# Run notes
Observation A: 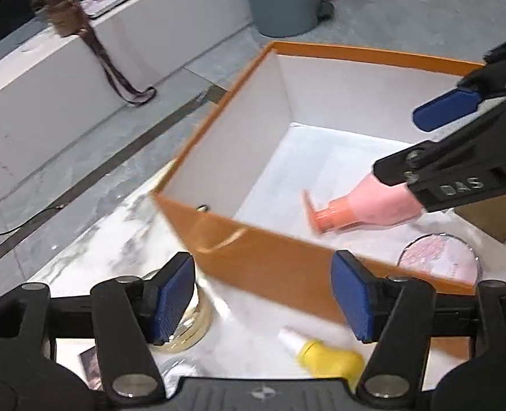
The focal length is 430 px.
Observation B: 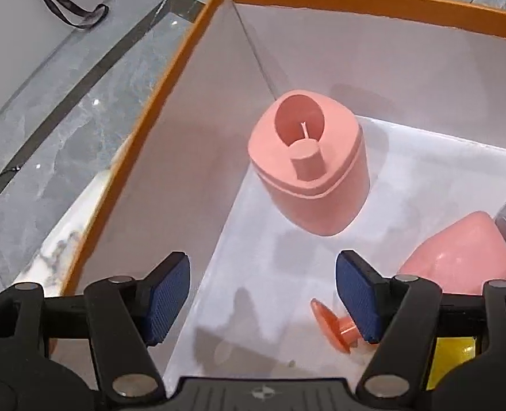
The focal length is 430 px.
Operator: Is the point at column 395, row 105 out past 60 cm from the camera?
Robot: No.
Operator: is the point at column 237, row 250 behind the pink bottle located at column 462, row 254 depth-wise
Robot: Yes.
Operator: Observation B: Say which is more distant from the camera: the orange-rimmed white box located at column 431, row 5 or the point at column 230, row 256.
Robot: The point at column 230, row 256.
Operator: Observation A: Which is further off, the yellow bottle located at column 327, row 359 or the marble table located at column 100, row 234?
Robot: The marble table.
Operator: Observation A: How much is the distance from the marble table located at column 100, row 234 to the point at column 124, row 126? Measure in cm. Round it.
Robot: 93 cm.
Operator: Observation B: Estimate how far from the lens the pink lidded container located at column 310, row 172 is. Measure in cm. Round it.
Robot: 18 cm.
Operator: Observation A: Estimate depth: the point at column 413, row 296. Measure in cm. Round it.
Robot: 9 cm.
